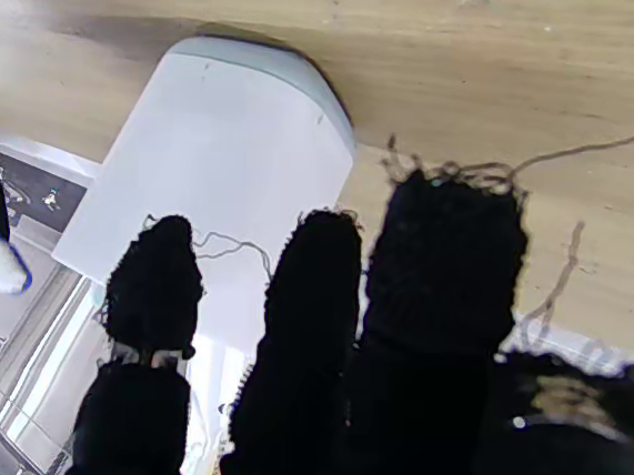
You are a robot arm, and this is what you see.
- the holder at (213, 164) depth estimate: 23.1cm
- point (238, 36) observed depth: 25.1cm
- depth of point (560, 231): 30.5cm
- less depth (point (620, 220) vs point (567, 26)): point (567, 26)
- 3D dist the holder at (213, 164) to point (599, 330): 33.1cm
- distance from point (24, 190) to point (560, 231): 81.6cm
- point (455, 149) range from camera: 26.4cm
- point (599, 330) vs point (24, 190) nearer: point (599, 330)
